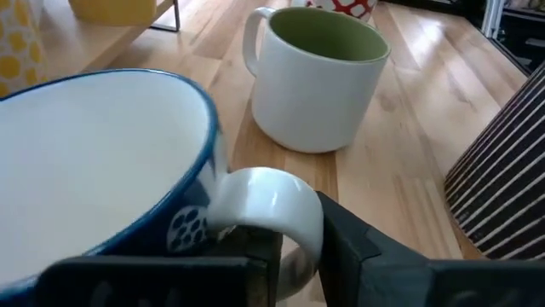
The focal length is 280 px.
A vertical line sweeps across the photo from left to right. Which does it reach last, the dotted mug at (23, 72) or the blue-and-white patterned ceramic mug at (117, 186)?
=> the blue-and-white patterned ceramic mug
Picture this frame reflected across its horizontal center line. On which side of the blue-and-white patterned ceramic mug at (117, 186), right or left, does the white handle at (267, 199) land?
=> right
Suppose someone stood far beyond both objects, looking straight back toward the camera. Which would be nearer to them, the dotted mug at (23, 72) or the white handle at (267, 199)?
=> the dotted mug
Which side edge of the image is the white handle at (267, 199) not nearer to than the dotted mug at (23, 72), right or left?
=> left
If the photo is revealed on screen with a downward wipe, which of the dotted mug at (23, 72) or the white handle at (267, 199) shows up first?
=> the dotted mug
